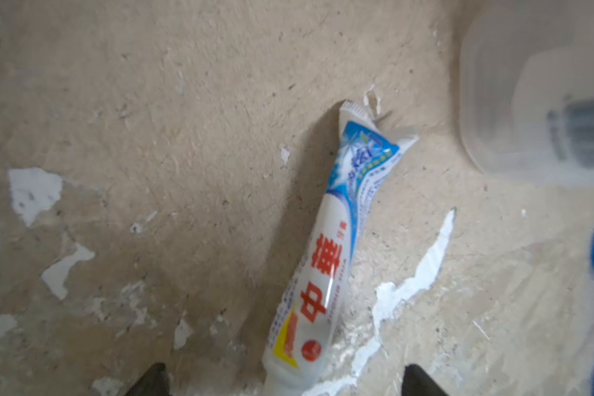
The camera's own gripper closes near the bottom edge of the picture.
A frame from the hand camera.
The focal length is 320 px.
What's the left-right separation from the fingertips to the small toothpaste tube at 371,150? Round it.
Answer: Right: 3 cm.
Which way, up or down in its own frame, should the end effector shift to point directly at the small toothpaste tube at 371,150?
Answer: Up.
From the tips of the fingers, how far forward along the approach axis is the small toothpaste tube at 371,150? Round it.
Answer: About 3 cm.
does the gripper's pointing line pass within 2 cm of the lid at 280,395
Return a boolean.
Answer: True
